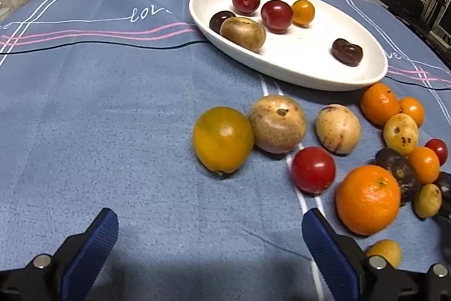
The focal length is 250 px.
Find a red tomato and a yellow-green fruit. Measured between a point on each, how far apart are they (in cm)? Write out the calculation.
Red tomato: pixel (314, 169), depth ≈ 14.4 cm
Yellow-green fruit: pixel (223, 139), depth ≈ 14.3 cm
Offset across the image ≈ 5.9 cm
Depth offset = 14.4 - 14.3 = 0.1 cm
Distance = √(offset across the image² + depth offset²) = √(5.9² + 0.1²) = 5.9 cm
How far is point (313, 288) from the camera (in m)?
0.117
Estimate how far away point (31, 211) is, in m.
0.126
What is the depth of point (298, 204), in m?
0.151
